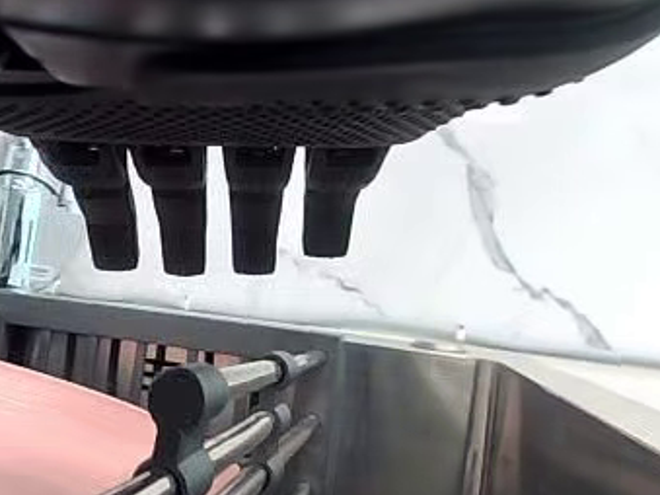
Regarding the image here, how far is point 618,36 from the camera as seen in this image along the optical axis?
0.070 metres

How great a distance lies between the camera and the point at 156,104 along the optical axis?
0.068m

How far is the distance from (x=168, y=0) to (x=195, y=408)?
0.271 feet

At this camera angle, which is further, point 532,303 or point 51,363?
point 532,303

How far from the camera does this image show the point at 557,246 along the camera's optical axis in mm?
433

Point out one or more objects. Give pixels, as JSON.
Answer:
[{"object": "plate", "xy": [14, 451]}]

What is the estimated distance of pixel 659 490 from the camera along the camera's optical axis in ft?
0.462

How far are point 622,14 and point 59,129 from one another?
2.79 inches

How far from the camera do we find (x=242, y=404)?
6.32 inches

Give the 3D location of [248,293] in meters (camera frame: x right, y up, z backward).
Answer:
(-0.068, -0.037, -0.472)

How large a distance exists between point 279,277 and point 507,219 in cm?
17.3

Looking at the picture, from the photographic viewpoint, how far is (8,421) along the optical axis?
16.8 cm

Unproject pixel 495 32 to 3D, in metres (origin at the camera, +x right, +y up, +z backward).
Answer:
(0.017, 0.022, -0.063)

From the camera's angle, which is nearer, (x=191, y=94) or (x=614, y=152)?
(x=191, y=94)

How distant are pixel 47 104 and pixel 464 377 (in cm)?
24.6

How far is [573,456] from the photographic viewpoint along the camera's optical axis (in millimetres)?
195

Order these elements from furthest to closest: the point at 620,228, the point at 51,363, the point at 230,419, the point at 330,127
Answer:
the point at 620,228 → the point at 51,363 → the point at 230,419 → the point at 330,127

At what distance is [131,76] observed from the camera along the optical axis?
61 millimetres
